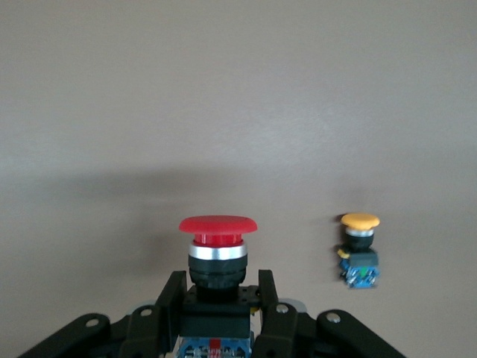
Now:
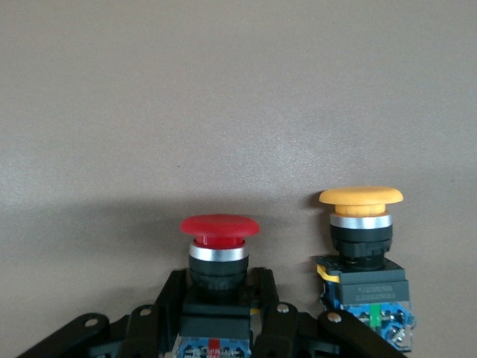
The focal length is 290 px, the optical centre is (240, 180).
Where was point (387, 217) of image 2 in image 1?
[372, 230]
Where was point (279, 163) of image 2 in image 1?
[322, 202]
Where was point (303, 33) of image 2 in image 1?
[337, 137]
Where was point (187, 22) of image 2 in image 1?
[280, 130]
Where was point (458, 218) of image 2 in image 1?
[405, 228]
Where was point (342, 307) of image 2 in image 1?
[349, 268]
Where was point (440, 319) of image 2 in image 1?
[392, 274]
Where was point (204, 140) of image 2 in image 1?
[287, 190]
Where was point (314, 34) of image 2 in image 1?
[342, 138]
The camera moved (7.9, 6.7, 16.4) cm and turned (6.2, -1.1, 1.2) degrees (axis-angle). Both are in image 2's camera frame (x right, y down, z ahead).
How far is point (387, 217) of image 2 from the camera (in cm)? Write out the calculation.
Same point in image 1: (372, 230)
Lens distortion: small
Without the rotation = (372, 230) rotated by (-6.2, 1.1, -1.2) degrees = (384, 261)
Disparity in y = 261 - 217 = 44 px
Pixels from centre = 261 - 180 = 81 px
Depth = (focal length · move down - pixels from centre · move ahead) / disparity = (290 · 6.7 - 81 · 16.4) / 44 = (1943 - 1328.4) / 44 = 614.6 / 44 = 14.0 cm
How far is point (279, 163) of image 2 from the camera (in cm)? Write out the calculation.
Same point in image 1: (322, 202)
Lens distortion: small
Without the rotation = (322, 202) rotated by (-6.2, 1.1, -1.2) degrees = (330, 232)
Disparity in y = 232 - 163 = 69 px
Pixels from centre = 232 - 180 = 52 px
Depth = (focal length · move down - pixels from centre · move ahead) / disparity = (290 · 6.7 - 52 · 16.4) / 69 = (1943 - 852.8) / 69 = 1090.2 / 69 = 15.8 cm
